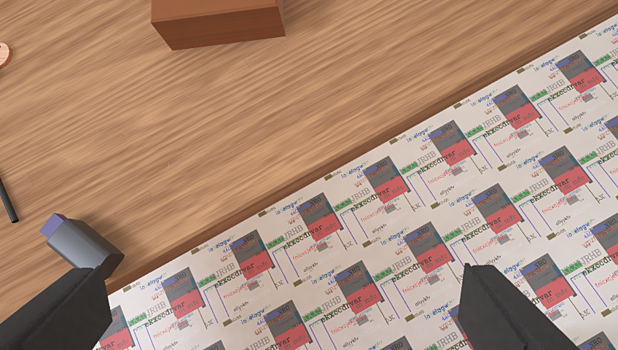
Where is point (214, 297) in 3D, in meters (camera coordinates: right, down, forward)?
(-0.215, 0.278, 0.885)

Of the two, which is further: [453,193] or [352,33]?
[453,193]

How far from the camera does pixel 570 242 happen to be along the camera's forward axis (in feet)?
2.773

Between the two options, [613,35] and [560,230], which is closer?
[560,230]

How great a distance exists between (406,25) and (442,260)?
713 millimetres

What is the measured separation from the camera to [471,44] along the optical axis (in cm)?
24.1

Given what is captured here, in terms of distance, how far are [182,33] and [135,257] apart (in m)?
0.138

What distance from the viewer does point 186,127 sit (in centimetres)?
24.5

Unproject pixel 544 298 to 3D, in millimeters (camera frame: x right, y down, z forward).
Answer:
(497, 261, 823)

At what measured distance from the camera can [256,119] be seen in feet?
0.794

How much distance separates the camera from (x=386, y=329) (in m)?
0.836

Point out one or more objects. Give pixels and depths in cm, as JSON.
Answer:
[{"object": "plug", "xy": [81, 244], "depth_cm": 21.4}]

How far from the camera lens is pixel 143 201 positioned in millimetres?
236

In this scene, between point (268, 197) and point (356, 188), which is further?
point (356, 188)

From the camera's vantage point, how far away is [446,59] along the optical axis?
0.788ft

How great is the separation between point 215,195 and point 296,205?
0.689m

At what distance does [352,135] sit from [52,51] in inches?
8.45

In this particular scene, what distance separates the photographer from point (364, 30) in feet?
0.821
